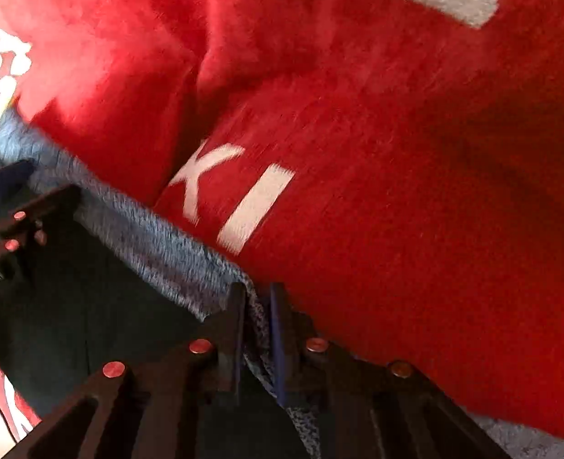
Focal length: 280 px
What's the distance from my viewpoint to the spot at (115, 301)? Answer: 12.7 centimeters
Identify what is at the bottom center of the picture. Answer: It is a dark gripper with two jaws close together.
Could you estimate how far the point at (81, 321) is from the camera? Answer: 12.4 centimeters
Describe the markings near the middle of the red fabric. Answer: Pale, letter-like strokes
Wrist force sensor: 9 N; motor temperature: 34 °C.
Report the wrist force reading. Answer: 9 N
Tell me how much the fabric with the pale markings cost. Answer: Can't tell from the photo.
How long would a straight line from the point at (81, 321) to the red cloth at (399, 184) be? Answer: 18.4 centimeters
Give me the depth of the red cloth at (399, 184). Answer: 12.2 centimeters
